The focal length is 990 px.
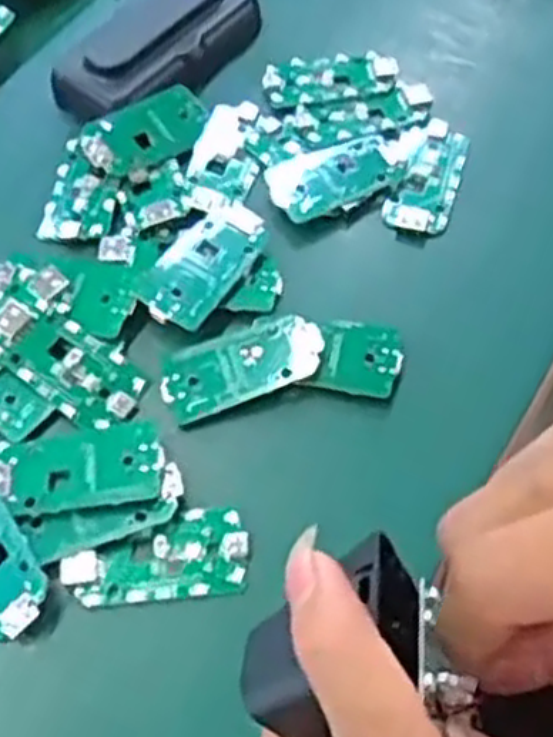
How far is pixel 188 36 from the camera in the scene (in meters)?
0.475

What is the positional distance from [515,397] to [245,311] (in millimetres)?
119

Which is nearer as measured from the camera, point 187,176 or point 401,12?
point 187,176

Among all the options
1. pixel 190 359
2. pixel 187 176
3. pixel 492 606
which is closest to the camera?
pixel 492 606

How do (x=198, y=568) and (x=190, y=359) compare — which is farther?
(x=190, y=359)

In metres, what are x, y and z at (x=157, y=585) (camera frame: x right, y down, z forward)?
(-0.041, 0.076, 0.360)

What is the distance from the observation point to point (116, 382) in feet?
1.312

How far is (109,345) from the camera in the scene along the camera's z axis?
0.403m

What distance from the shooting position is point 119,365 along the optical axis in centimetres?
40.2

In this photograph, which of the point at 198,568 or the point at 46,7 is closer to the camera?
the point at 198,568

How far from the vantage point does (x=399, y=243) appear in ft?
1.426

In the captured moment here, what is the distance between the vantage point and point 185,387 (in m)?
0.395

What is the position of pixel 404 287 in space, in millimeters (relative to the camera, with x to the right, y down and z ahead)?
(56, -36, 427)

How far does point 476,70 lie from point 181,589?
0.291 metres

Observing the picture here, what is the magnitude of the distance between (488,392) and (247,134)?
164 mm

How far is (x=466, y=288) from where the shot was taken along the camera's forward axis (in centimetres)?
43.2

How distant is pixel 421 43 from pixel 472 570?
13.81 inches

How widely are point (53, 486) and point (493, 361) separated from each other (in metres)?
0.187

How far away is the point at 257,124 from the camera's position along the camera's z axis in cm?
46.4

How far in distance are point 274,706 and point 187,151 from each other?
294 millimetres

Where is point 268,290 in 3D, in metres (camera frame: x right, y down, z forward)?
(-0.003, -0.034, 0.416)

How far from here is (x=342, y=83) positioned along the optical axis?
47.7 centimetres

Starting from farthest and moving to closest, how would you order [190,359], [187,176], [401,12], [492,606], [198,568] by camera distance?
[401,12], [187,176], [190,359], [198,568], [492,606]
